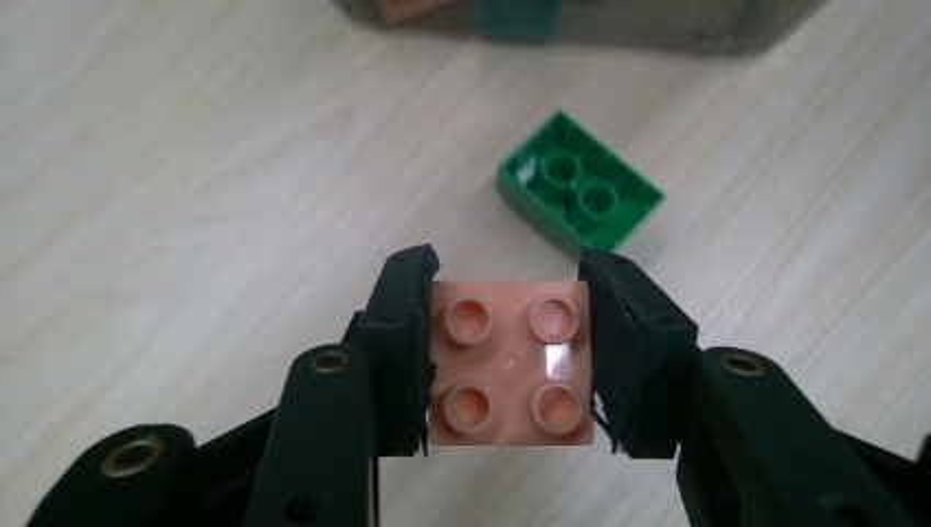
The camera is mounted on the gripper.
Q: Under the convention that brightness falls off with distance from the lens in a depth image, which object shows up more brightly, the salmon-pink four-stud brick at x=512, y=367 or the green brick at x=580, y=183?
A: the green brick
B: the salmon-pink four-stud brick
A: B
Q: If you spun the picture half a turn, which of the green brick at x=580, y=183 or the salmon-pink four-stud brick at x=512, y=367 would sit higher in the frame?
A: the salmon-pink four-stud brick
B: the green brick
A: A
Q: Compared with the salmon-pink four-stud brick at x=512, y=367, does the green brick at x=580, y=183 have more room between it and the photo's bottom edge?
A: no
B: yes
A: B
